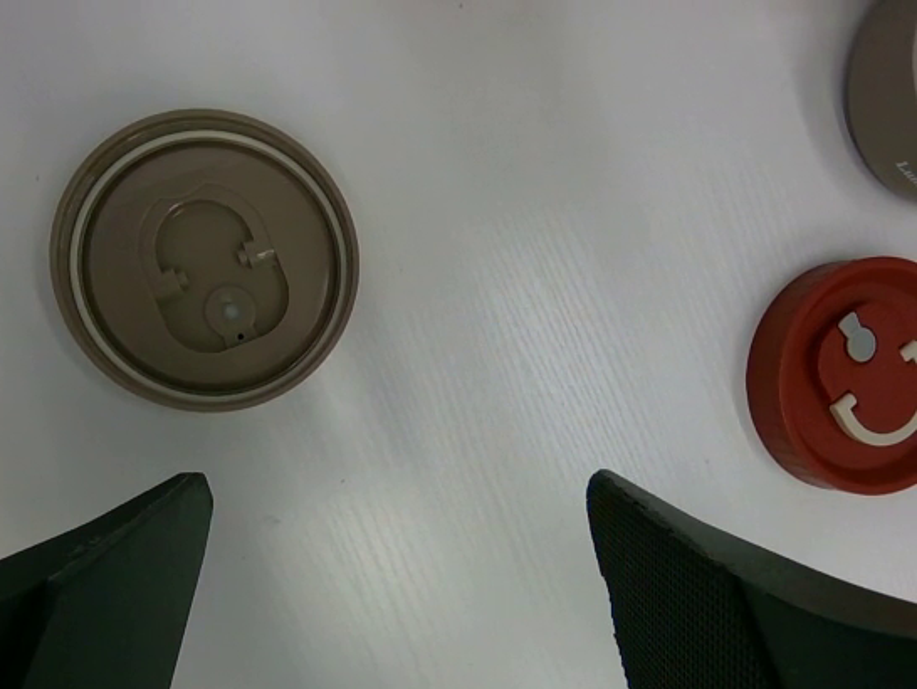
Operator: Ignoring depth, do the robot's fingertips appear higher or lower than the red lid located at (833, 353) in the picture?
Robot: Lower.
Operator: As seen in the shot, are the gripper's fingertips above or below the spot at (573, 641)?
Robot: Above.
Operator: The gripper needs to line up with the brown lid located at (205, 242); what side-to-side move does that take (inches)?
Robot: 2.9in to the left.
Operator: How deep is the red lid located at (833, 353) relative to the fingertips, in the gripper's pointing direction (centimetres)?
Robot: Approximately 13.3cm.
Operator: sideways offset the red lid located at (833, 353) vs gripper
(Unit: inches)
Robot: 8.1in to the right.
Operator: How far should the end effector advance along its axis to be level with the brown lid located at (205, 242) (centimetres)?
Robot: Approximately 13.2cm.
